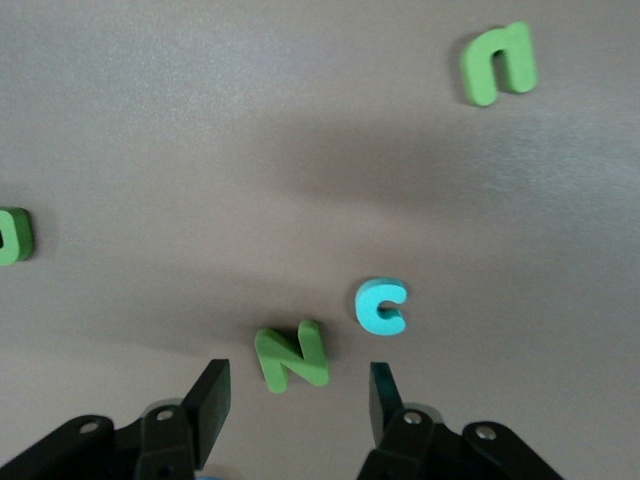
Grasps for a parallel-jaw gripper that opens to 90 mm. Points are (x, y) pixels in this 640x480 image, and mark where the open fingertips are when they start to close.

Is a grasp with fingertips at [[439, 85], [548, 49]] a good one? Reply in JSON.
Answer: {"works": true}

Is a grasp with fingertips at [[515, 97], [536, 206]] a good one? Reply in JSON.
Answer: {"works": false, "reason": "finger_hits_object"}

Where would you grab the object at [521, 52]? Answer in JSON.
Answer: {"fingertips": [[433, 88], [555, 45]]}

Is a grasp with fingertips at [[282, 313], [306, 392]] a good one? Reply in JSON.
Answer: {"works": true}

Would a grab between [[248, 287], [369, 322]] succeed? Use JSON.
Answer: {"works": false, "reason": "misses"}

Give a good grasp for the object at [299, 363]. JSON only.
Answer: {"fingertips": [[240, 365], [348, 343]]}

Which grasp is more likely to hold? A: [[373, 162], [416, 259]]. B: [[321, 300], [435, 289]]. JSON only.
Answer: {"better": "B", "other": "misses"}

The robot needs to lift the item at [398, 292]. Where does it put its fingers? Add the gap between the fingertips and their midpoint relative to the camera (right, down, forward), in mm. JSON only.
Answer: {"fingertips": [[330, 303], [426, 303]], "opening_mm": 43, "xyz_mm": [25, 26, 174]}

